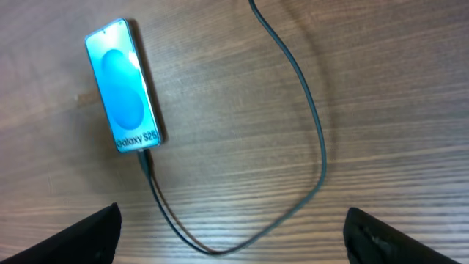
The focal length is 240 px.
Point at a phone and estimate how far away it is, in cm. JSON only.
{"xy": [110, 43], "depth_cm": 26.8}
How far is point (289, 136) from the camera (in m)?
0.228
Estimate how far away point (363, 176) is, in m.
0.212
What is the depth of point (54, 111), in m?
0.329
